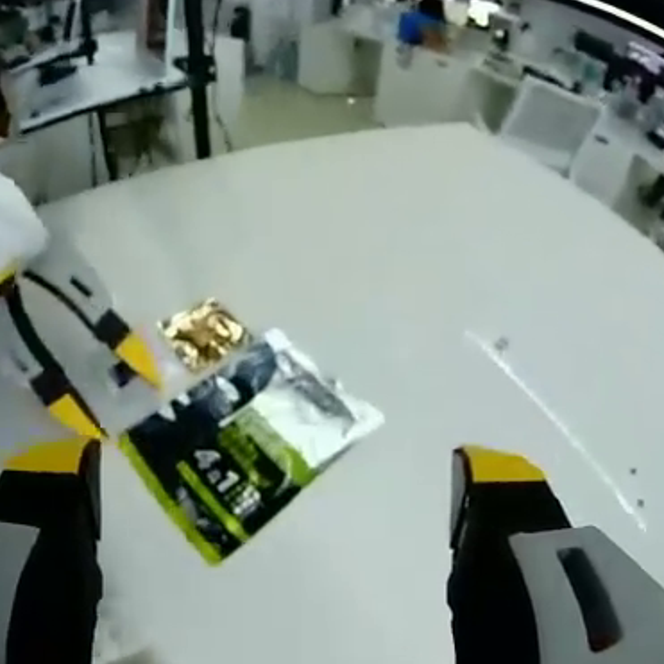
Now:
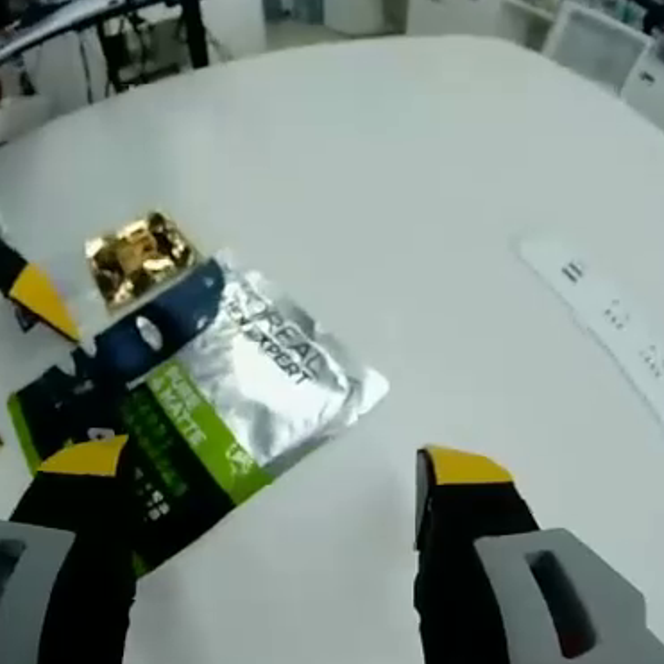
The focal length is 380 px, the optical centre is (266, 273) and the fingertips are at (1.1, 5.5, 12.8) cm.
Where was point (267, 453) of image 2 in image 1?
[316, 459]
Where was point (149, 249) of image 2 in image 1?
[214, 330]
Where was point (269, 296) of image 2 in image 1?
[305, 364]
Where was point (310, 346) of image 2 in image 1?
[334, 395]
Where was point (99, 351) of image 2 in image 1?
[192, 402]
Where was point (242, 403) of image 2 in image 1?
[298, 430]
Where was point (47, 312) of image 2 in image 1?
[143, 370]
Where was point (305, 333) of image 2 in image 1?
[330, 387]
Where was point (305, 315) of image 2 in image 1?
[329, 377]
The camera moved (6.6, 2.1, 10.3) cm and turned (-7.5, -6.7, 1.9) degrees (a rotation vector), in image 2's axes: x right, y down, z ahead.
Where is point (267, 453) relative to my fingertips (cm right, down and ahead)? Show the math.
Same point in image 1: (316, 459)
Lens distortion: too large to triangulate
Depth ~ 14.2 cm
Right of the camera ~ 0.0 cm
Down from the camera ~ 7.3 cm
Offset = (right, down, depth) - fingertips = (0.0, 7.3, 14.2) - (1.1, 5.5, 12.8) = (-1.1, 1.8, 1.4) cm
Would closing now pinch that exact spot? maybe
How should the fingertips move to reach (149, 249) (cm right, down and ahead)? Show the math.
Same point in image 1: (214, 330)
Lens distortion: small
With the camera's turn undone = (214, 330) rotated by (7.5, 6.7, -1.9) degrees = (260, 280)
Shift in x = 260 - 149 = 111 px
Pixels from centre = 260 - 266 = -6 px
Depth = (focal length * move right - pixels from centre * move ahead) / shift = (380 * 6.6 - (-6) * 10.3) / 111 = (2508 - (-61.8)) / 111 = 2569.8 / 111 = 23.2 cm
Right of the camera ~ -7.4 cm
Down from the camera ~ -1.5 cm
Offset = (right, down, depth) - fingertips = (-7.4, -1.5, 23.2) - (1.1, 5.5, 12.8) = (-8.5, -7.0, 10.4) cm
Would closing now pinch that exact spot? no
